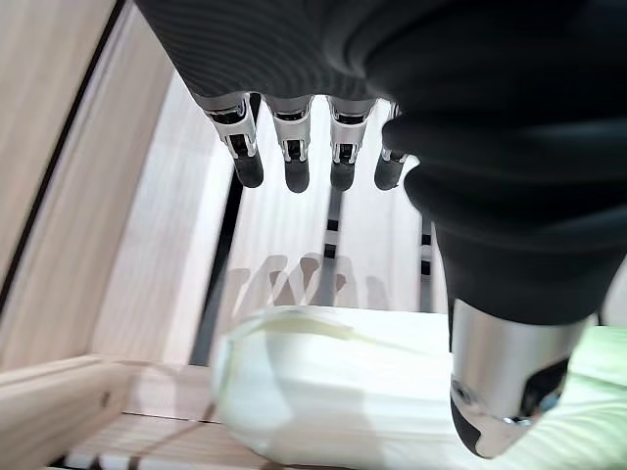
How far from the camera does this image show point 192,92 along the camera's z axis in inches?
3.66

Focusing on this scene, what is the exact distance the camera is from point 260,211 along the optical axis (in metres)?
0.242

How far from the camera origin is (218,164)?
24.4cm

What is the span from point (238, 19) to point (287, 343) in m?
0.128

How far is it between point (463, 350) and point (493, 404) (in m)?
0.017

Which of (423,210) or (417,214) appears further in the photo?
(417,214)

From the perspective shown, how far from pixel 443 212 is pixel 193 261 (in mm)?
200

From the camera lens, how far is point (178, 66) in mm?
79

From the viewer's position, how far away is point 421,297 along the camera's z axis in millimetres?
247

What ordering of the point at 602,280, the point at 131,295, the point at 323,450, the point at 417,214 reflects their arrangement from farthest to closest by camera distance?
the point at 417,214
the point at 131,295
the point at 323,450
the point at 602,280

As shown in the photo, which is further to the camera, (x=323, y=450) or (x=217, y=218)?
(x=217, y=218)

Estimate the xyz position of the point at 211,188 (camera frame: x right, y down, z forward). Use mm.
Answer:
(-85, -51, 239)

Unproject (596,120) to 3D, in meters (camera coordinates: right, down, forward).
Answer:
(0.042, -0.020, 0.046)

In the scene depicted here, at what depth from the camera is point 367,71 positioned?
0.061m

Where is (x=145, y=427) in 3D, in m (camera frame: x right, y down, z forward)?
(-0.088, 0.086, 0.155)

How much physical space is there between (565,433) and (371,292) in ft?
0.439

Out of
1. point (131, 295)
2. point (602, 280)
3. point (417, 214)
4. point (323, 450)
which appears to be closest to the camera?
point (602, 280)

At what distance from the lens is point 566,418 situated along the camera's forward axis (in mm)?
156

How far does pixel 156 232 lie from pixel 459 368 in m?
0.213

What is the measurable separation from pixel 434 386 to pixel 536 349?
0.091 metres

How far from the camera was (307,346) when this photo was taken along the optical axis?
15.2 cm

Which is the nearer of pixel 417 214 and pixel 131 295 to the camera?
pixel 131 295

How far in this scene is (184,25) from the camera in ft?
0.217
